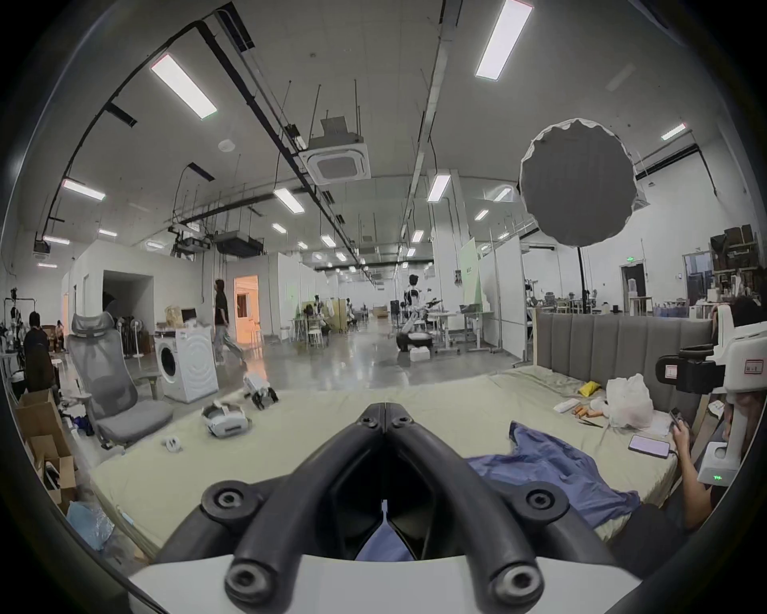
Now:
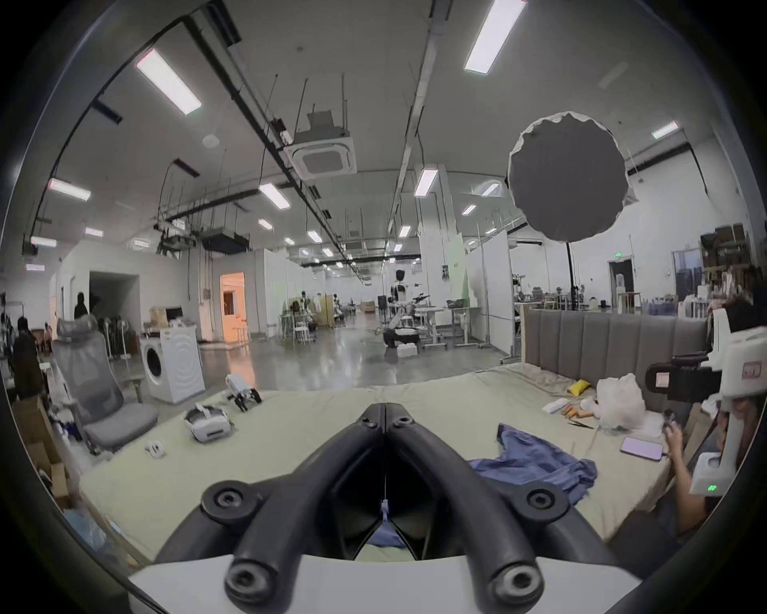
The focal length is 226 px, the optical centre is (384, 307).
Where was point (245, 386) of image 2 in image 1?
[262, 385]
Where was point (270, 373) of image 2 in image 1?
[282, 375]
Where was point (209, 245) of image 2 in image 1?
[223, 248]
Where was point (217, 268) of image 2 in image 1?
[231, 271]
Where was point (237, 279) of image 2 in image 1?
[251, 282]
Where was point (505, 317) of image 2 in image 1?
[518, 322]
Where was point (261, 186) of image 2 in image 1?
[276, 191]
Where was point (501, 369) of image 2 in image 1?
[513, 372]
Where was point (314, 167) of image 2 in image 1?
[329, 173]
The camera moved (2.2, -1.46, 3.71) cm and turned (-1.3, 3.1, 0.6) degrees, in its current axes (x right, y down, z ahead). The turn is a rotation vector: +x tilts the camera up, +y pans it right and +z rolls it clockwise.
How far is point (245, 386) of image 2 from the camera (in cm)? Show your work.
Match in image 1: (262, 385)
Lens distortion: too large to triangulate
Depth by eye ≈ 99.6 cm
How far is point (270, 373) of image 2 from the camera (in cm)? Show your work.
Match in image 1: (282, 375)
Lens distortion: too large to triangulate
Depth by eye ≈ 320.0 cm
